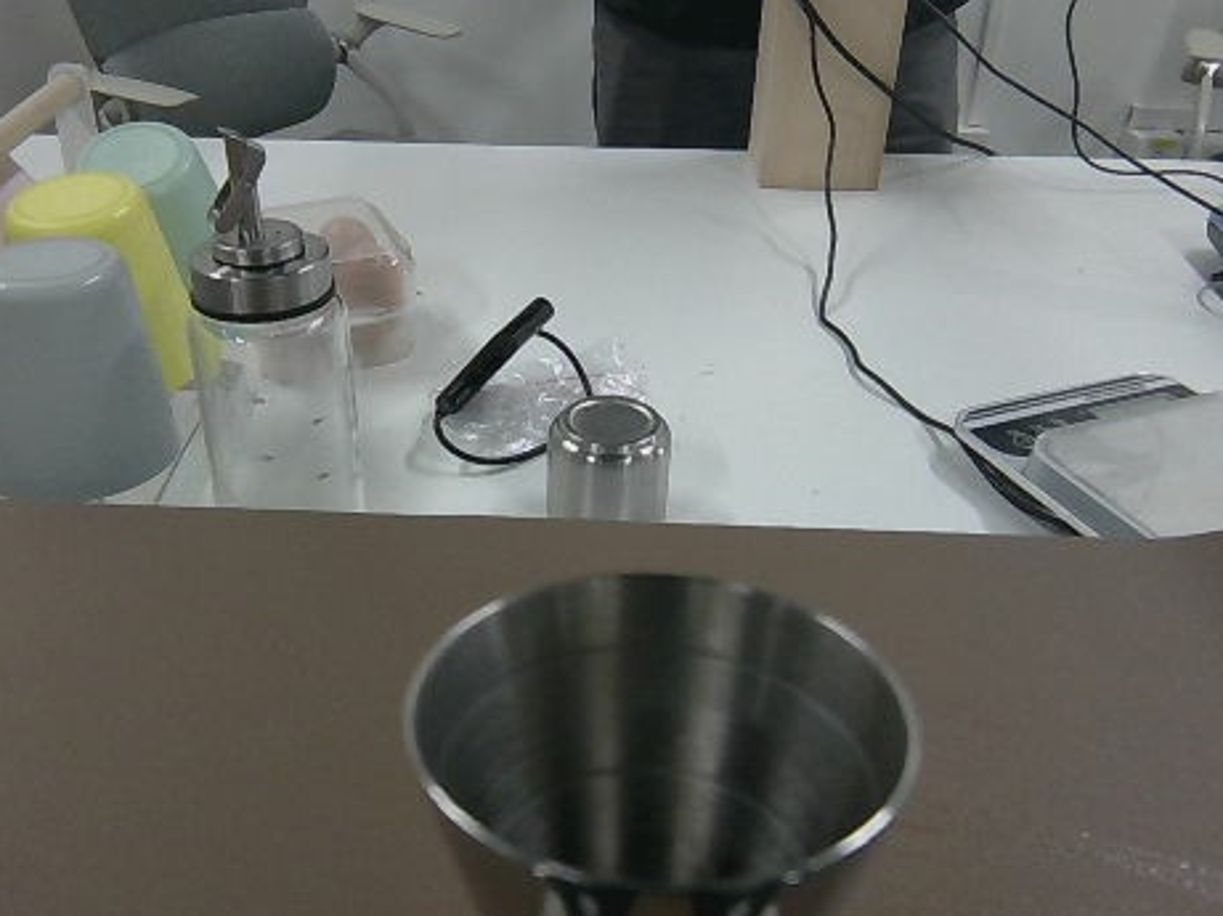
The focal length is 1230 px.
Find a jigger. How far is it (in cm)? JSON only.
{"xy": [664, 760], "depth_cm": 17.0}
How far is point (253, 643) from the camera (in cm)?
36.1
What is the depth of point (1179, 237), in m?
0.896
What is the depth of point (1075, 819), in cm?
30.9
